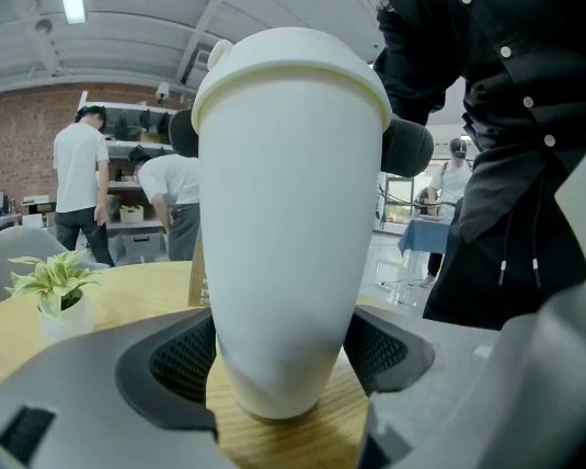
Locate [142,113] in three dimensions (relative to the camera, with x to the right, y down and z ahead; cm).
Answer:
(-158.4, -127.6, 110.7)

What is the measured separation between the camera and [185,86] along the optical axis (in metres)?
1.653

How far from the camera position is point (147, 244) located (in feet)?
4.837

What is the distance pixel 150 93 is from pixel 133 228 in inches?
79.15

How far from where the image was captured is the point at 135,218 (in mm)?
1331

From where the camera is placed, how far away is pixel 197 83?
1649 mm

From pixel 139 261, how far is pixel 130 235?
0.315m

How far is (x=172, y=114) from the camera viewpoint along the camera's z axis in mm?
1327

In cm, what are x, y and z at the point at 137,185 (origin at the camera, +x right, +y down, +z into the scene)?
(-159.5, -48.5, 126.4)

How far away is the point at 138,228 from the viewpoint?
55.30 inches

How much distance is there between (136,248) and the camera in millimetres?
1390

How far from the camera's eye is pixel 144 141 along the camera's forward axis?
4.012ft

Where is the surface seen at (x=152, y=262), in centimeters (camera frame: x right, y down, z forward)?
(-160.6, 34.6, 154.9)

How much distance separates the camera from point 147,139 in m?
1.249
